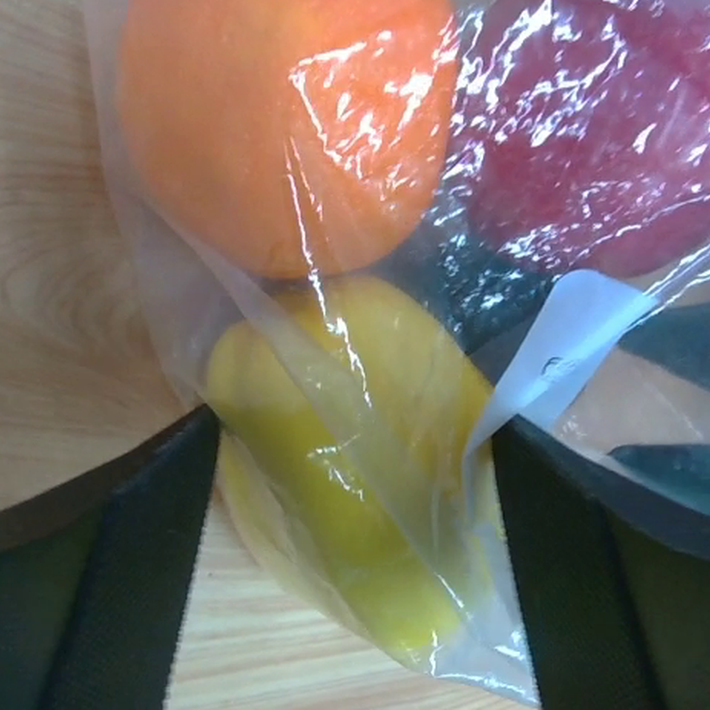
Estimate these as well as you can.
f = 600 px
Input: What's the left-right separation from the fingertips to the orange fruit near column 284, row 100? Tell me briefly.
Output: About 15mm to the left.
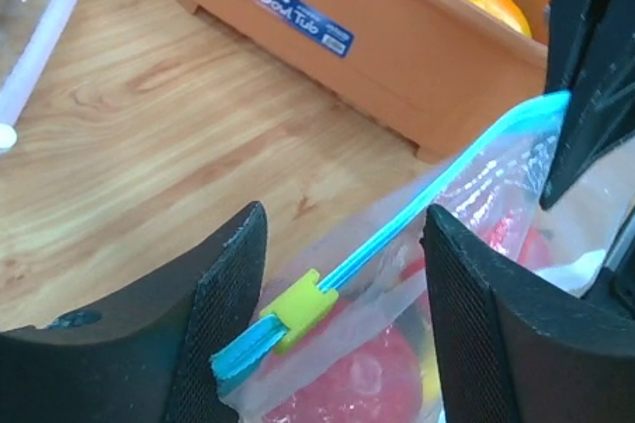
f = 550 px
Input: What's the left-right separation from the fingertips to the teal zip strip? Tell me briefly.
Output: About 20mm to the left.
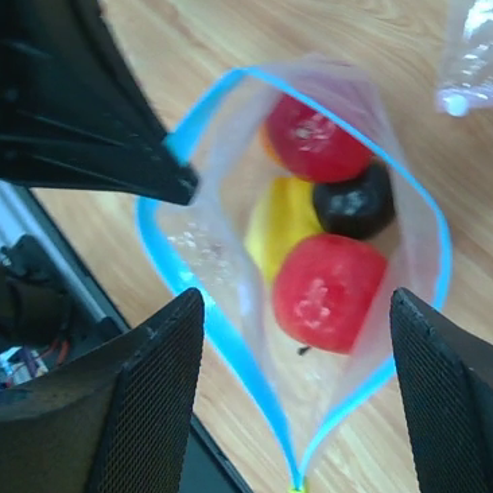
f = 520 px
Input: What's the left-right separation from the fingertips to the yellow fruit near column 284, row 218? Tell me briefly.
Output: About 12mm to the left.
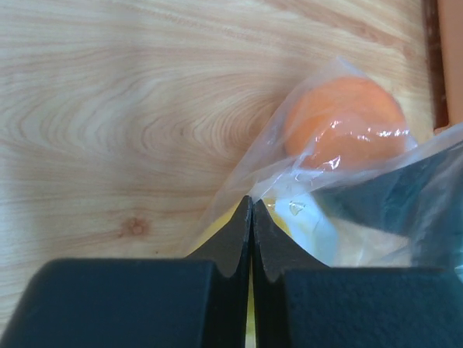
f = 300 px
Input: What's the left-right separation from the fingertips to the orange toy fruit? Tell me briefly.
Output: About 63mm to the right.
